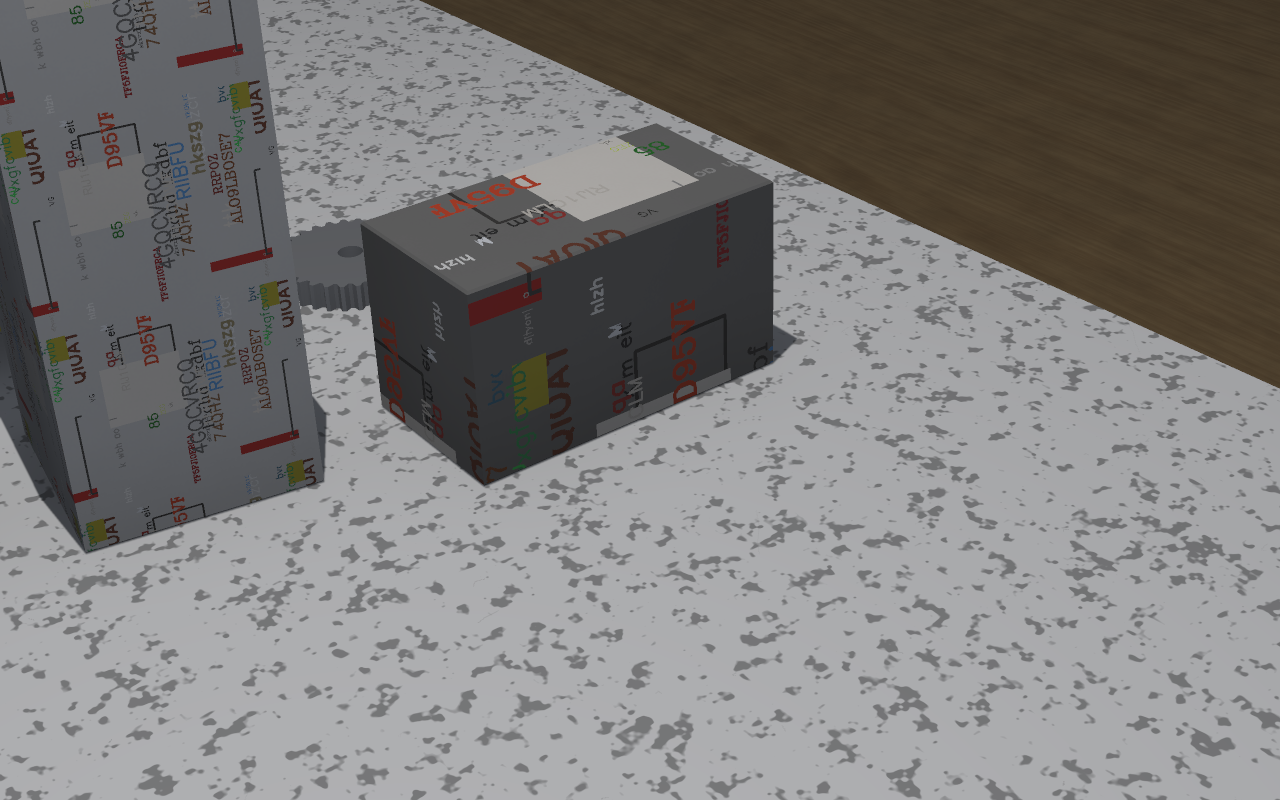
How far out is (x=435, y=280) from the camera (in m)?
0.588

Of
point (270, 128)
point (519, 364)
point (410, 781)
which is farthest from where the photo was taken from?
point (519, 364)

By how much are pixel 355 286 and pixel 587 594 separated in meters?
0.193

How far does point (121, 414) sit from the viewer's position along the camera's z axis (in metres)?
0.571

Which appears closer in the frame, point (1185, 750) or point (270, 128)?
point (1185, 750)

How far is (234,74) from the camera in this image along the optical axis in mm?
540

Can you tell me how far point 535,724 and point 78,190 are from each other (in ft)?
0.619

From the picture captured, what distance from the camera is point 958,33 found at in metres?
3.008

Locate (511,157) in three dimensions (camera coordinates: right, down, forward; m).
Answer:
(-0.053, -0.100, 0.818)

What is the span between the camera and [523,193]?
2.068 ft

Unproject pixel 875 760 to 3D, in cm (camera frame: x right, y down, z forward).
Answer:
(5.9, 9.1, 49.9)

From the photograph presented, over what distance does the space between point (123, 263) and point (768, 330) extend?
21.7 cm

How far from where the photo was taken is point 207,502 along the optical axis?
59.8 centimetres

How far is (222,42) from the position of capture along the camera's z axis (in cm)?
53.5

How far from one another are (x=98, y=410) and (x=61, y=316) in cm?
3.2

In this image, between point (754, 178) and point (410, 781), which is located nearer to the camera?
point (410, 781)

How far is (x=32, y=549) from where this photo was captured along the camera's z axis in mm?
590

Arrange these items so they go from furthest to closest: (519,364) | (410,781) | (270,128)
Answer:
(519,364) > (270,128) > (410,781)

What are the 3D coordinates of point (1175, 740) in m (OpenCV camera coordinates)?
(0.136, 0.086, 0.502)

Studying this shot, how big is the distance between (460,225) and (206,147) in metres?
0.093

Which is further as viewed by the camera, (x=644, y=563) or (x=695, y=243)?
(x=695, y=243)

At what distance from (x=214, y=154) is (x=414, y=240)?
0.253 feet

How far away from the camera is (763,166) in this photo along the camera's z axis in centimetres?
80.3
